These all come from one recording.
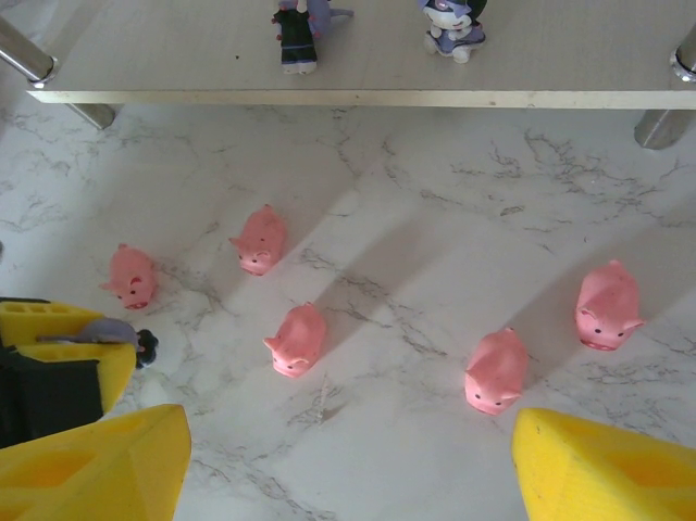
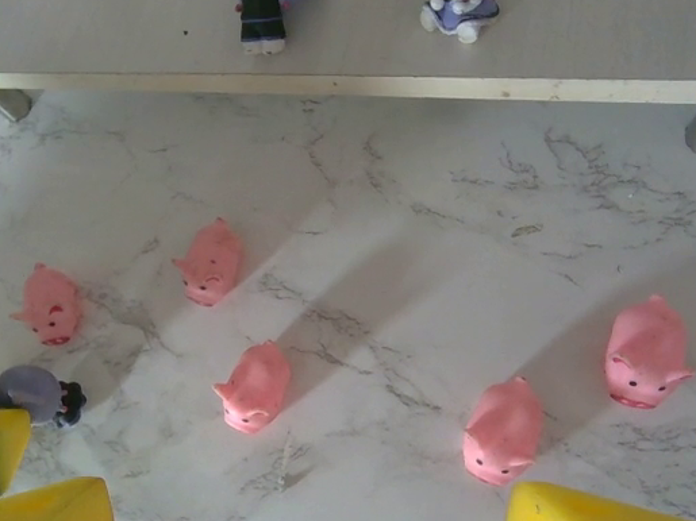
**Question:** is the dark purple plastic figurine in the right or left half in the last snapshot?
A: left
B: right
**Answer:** A: left

